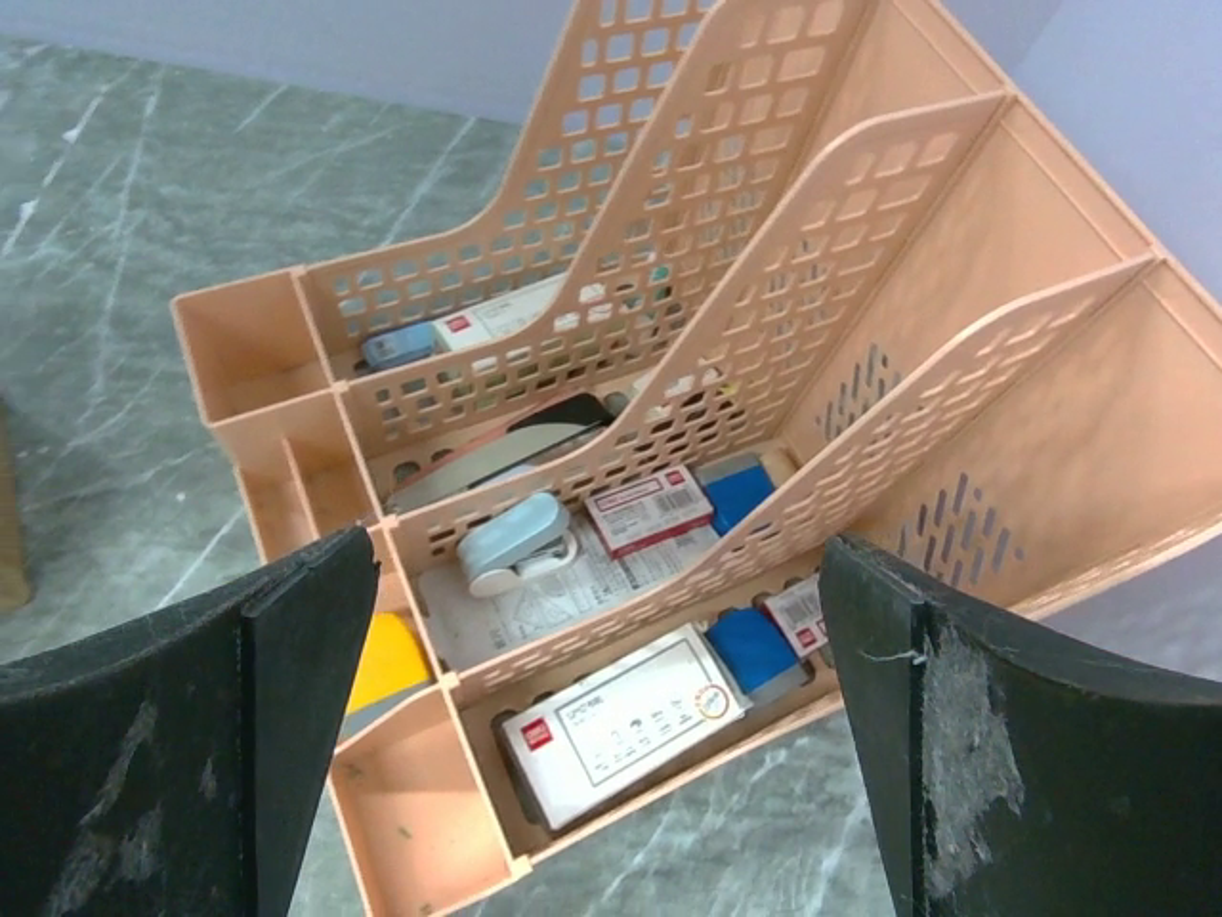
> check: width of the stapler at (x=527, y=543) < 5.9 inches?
yes
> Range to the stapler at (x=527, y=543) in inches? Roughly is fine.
16 inches
